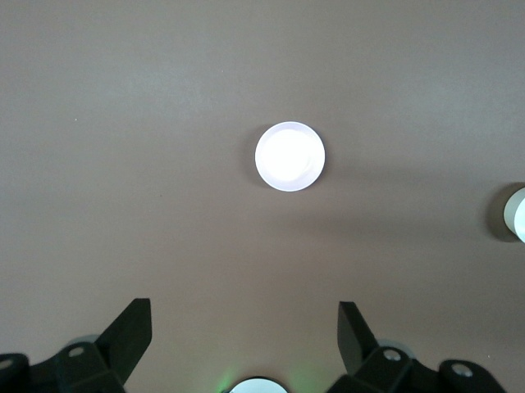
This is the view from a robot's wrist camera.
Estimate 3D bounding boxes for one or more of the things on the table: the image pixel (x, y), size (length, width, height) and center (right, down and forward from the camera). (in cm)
1. white round cup: [289, 155], [12.0, 12.0, 2.0], [4.9, -7.2, 57.8] cm

